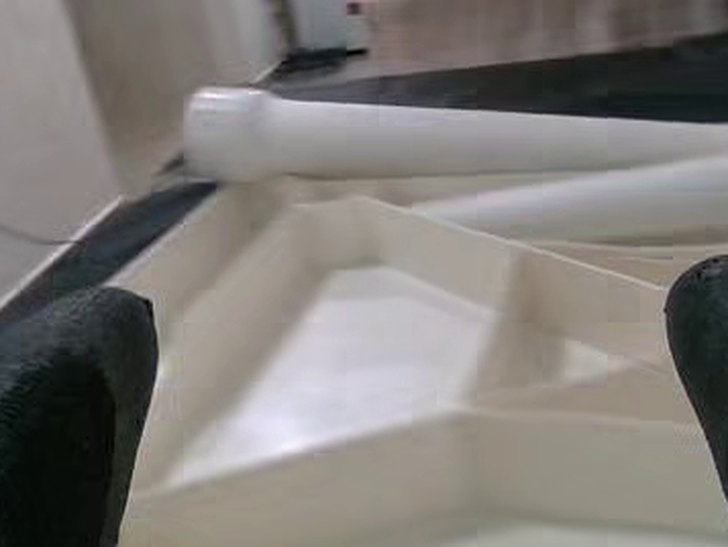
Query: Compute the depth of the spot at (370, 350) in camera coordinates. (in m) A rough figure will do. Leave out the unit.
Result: 0.29
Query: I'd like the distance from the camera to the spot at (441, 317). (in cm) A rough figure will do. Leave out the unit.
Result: 29
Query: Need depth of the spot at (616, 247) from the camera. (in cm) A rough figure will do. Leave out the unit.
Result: 27
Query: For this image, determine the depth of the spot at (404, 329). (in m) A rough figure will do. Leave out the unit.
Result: 0.29
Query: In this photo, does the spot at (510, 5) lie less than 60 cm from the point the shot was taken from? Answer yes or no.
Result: No.
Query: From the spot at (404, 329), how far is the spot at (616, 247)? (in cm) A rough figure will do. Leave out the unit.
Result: 8
